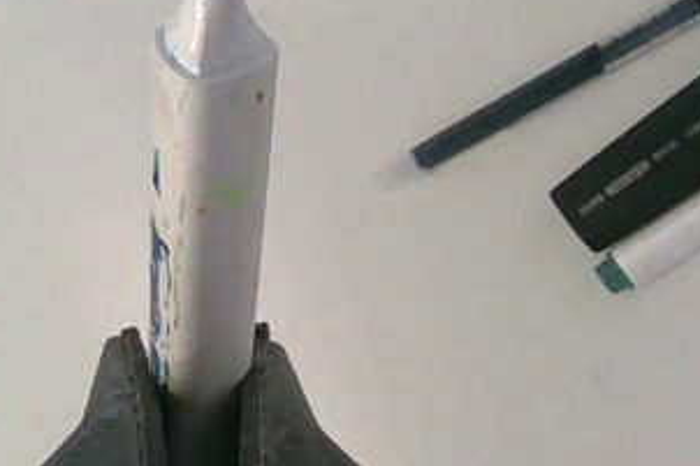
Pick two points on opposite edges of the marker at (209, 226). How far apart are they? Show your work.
Real size: about 1.2 cm
Edge pixels: (152, 222), (263, 230)
Size in pixels = sqrt((263 - 152)^2 + (230 - 222)^2) = 111 px
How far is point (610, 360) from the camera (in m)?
0.29
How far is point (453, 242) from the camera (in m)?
0.32
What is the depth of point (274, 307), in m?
0.35
